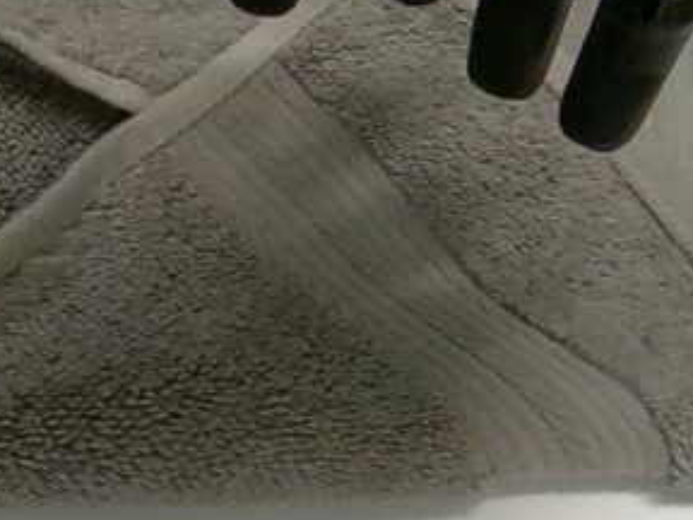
[INFO] which nearer point (x=583, y=453) or point (x=160, y=374): point (x=160, y=374)
[INFO] point (x=174, y=155) depth estimate: 200 mm
[INFO] Distance (point (x=160, y=374), point (x=128, y=179)): 42 mm
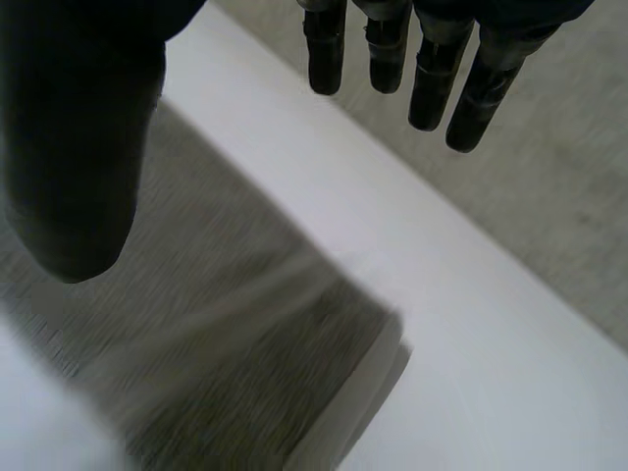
[INFO] which nearer point (x=458, y=247) or point (x=228, y=63): point (x=458, y=247)
[INFO] point (x=253, y=103) depth estimate: 556 mm
[INFO] Distance (point (x=228, y=63), point (x=582, y=135)): 535 mm
